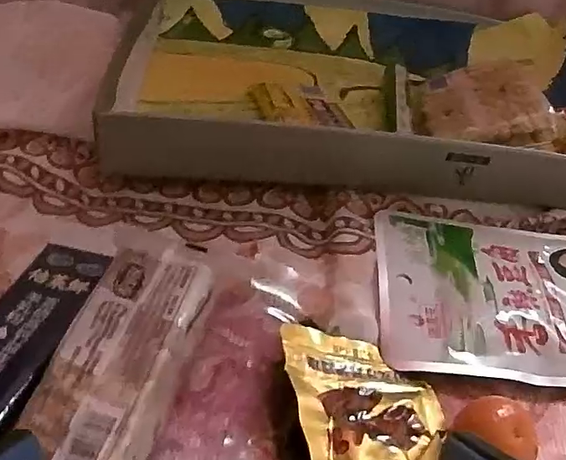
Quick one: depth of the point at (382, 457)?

As far as I can tell, the point at (382, 457) is 18.5cm from the camera.

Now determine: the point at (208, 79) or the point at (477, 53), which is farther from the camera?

For the point at (208, 79) versus the point at (477, 53), the deeper object is the point at (477, 53).

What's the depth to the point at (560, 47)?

Relative to the camera, the point at (560, 47) sits at a depth of 47.5cm.

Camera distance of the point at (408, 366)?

The distance between the lens and the point at (408, 366) is 22.9cm.

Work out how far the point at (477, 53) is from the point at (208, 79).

The point at (477, 53) and the point at (208, 79) sit about 24.0cm from each other.

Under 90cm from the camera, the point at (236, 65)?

yes

